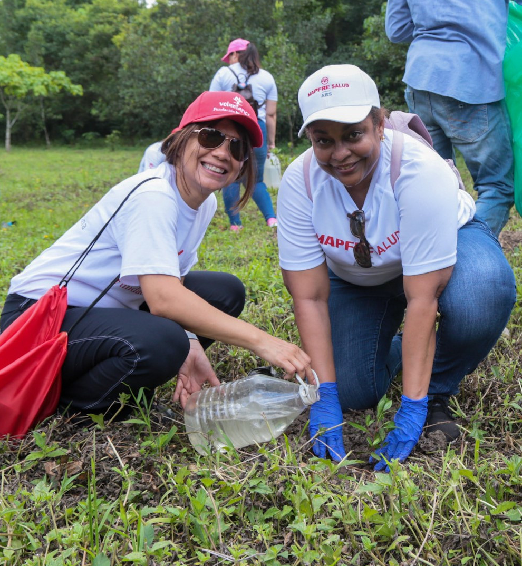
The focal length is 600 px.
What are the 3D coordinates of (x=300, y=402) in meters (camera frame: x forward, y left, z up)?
(2.25, -0.15, -0.45)

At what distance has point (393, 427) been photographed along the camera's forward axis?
2.07 meters

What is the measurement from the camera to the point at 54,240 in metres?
6.08

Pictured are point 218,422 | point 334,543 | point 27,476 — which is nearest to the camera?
point 334,543

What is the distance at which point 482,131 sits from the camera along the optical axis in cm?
302

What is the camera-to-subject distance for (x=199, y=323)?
6.95 feet

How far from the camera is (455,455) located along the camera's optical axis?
201 centimetres

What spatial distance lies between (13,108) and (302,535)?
2838cm

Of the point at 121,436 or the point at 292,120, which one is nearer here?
the point at 121,436

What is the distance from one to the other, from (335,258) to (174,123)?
20857 millimetres

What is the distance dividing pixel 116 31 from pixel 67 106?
411 centimetres

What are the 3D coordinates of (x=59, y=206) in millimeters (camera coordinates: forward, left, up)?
(8455, 2835, 1081)

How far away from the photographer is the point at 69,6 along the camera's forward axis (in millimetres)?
33878

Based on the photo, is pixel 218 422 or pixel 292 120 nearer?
pixel 218 422

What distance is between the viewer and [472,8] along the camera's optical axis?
9.81ft

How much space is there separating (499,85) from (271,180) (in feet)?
16.7

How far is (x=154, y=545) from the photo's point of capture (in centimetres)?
150

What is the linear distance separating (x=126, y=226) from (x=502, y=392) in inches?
64.2

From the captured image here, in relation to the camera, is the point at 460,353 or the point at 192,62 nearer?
the point at 460,353

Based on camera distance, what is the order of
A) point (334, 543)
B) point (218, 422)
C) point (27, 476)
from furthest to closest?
1. point (218, 422)
2. point (27, 476)
3. point (334, 543)

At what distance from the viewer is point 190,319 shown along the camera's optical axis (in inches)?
83.7

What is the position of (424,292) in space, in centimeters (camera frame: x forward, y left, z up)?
(213, -58, -3)

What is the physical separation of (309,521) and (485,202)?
79.9 inches
